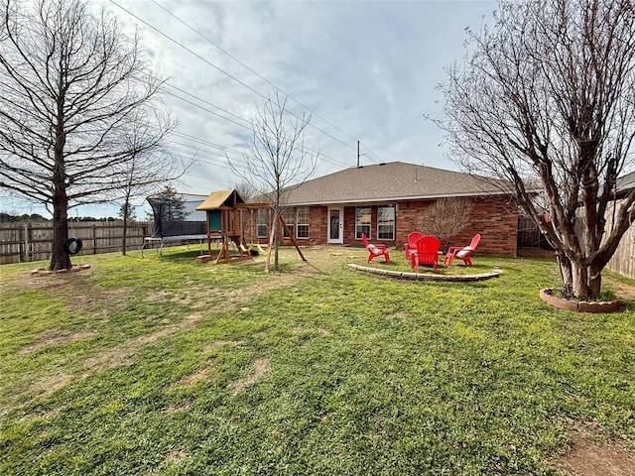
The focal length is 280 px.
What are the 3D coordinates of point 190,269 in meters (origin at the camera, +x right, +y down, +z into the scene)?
(-3.75, 0.92, 8.34)

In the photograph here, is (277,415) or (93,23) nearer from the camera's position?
(277,415)

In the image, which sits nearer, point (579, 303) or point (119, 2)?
point (579, 303)

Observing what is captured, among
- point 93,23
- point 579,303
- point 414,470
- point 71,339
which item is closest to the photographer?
point 414,470

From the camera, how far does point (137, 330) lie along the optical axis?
12.5ft

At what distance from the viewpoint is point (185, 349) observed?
3209 mm

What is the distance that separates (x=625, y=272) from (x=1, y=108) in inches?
616

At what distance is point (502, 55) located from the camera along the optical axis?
4.73 meters

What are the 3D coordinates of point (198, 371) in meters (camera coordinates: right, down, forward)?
(-1.15, 1.30, 2.76)

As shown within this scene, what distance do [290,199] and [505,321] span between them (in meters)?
14.1

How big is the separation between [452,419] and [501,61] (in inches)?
215

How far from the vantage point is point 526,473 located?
5.39 feet

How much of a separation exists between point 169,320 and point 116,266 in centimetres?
625

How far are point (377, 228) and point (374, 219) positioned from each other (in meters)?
0.48

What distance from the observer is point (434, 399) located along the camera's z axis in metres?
2.30

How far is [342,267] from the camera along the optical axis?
8234 mm

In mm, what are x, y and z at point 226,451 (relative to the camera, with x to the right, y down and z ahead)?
(-582, 1370, 1816)

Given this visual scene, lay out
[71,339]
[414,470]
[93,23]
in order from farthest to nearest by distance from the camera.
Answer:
[93,23]
[71,339]
[414,470]

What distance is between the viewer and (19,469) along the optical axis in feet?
5.65

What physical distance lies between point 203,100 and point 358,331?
543 inches

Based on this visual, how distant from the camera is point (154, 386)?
8.25ft

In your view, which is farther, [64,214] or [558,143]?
[64,214]

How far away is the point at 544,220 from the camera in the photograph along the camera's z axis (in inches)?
197
